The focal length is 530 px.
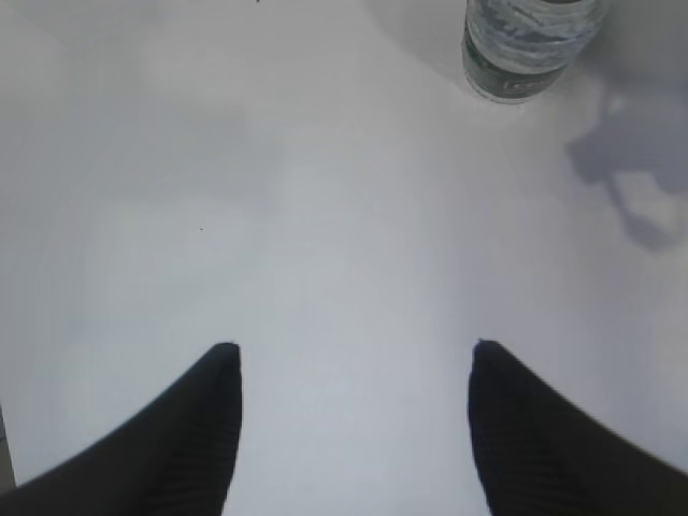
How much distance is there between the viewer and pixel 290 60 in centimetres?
36.2

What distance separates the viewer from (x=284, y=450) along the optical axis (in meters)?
0.377

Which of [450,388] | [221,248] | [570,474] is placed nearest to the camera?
[570,474]

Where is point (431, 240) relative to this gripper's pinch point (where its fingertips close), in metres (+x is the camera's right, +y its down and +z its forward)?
(0.055, -0.032, 0.228)

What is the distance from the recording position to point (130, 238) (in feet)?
1.286

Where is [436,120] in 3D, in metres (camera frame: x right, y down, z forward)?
(0.060, -0.078, 0.345)

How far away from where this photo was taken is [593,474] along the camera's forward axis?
0.070 m

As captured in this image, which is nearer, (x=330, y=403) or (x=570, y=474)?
(x=570, y=474)

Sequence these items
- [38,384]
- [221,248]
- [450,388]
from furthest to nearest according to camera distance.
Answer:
[38,384] > [221,248] > [450,388]

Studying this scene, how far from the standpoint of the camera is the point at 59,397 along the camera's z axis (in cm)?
41.1

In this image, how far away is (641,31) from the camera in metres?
0.319

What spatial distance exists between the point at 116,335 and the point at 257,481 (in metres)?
0.149

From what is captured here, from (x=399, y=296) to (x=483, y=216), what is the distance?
76 mm

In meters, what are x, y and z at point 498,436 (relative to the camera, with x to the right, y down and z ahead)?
(0.029, 0.037, 0.101)

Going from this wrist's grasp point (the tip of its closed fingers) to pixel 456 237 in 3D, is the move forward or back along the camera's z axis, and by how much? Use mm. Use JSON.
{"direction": "forward", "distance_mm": 225}

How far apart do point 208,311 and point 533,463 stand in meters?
0.325

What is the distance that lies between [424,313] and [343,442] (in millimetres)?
107

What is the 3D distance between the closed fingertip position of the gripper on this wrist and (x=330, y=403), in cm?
26.1

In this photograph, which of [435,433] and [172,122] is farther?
[172,122]

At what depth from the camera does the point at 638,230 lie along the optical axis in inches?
12.77

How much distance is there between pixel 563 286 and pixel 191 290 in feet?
0.833

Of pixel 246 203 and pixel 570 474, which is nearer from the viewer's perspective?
pixel 570 474

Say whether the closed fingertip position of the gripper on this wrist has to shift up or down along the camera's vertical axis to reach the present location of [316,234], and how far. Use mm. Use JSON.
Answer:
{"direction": "up", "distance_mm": 36}

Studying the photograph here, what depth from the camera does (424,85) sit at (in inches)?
13.59

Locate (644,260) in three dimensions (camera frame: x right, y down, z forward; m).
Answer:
(0.182, 0.012, 0.324)

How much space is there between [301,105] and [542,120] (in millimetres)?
157

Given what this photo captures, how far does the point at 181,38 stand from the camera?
1.235 ft
